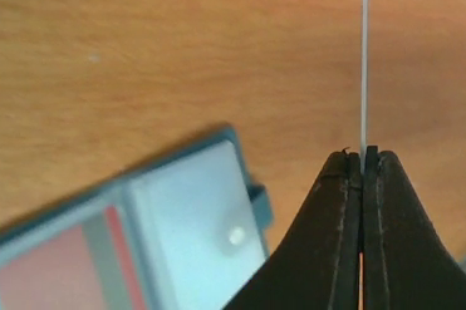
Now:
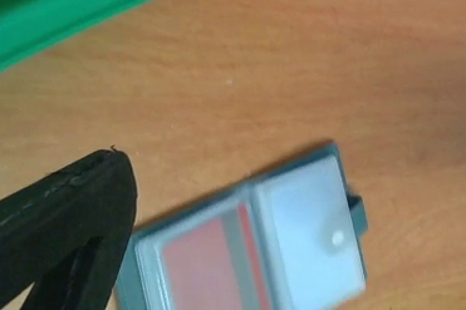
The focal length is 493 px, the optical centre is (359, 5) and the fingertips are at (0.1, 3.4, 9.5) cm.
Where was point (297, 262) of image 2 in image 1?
[186, 269]
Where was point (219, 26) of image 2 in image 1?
out of view
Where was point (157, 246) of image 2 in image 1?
out of view
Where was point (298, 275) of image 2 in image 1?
[188, 284]
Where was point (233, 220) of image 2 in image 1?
[98, 227]
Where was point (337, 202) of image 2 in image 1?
[235, 195]
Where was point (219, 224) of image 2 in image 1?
[79, 233]
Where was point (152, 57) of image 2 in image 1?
out of view
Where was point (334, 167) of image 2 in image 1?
[231, 154]
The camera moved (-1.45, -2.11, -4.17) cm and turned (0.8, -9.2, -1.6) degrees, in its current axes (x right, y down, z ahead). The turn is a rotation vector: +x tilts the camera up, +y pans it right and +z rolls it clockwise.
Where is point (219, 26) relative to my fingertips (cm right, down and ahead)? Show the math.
Same point in image 1: out of view, so can't triangulate
Depth ≈ 31.5 cm
Right of the camera = (x - centre x) · depth / focal length = (219 - 359) · 31.5 / 493 = -8.9 cm
Down from the camera = (y - centre y) · depth / focal length = (26 - 5) · 31.5 / 493 = 1.3 cm
Offset = (right, down, depth) - fingertips = (-8.9, 1.3, 31.5) - (0.1, 3.4, 9.5) = (-9.0, -2.1, 22.0) cm
Is that point where the fingertips would close? no
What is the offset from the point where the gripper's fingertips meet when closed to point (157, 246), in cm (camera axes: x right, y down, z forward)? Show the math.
Same point in image 1: out of view, so can't triangulate
Depth ≈ 26.5 cm
Right of the camera ≈ -10.9 cm
Down from the camera ≈ 13.1 cm
Offset = (right, down, depth) - fingertips = (-10.9, 13.1, 26.5) - (0.1, 3.4, 9.5) = (-11.0, 9.7, 17.0) cm
Is that point where the fingertips would close? no
